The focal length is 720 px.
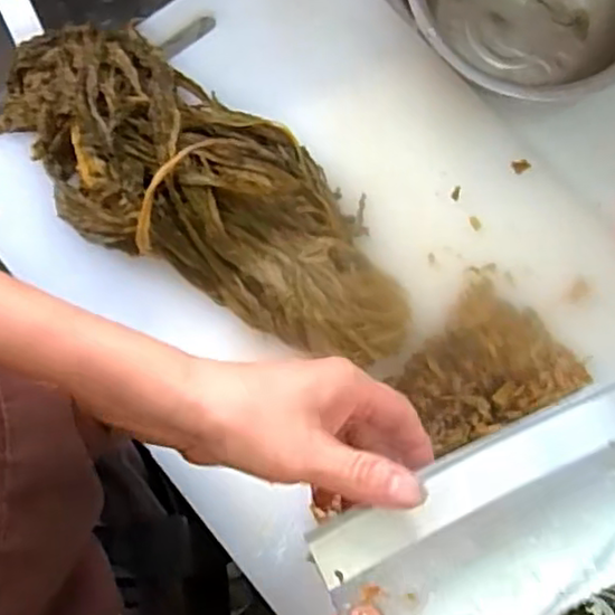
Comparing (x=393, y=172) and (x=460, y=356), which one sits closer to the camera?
(x=460, y=356)

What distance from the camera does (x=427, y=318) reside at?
1.563 ft

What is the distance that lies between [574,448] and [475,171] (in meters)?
0.22

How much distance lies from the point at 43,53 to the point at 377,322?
1.051ft

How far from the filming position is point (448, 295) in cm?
48.4

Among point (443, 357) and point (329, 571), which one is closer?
point (329, 571)

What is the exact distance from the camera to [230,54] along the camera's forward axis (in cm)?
53.6

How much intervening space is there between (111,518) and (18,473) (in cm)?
17.2

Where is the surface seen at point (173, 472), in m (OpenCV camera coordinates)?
(-0.086, 0.106, 0.476)

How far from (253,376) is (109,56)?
0.28 m

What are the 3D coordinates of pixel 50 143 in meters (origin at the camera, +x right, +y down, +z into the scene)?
(-0.178, -0.114, 0.503)

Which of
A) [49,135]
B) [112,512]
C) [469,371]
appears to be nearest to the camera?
[112,512]

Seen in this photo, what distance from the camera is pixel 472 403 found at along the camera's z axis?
45.3cm

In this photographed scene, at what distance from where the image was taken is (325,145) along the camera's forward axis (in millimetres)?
520

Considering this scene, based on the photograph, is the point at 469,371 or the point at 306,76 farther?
the point at 306,76

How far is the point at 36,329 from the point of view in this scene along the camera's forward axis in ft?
1.03

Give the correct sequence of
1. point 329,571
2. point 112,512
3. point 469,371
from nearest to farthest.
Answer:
point 329,571, point 112,512, point 469,371

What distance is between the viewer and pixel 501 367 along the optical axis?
45.5cm

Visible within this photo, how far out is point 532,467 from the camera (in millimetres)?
349

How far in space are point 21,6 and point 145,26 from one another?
10.6cm

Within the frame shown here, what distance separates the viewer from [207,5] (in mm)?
538

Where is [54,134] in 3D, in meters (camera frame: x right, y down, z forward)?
(-0.176, -0.120, 0.501)

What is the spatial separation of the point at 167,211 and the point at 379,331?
0.517 ft
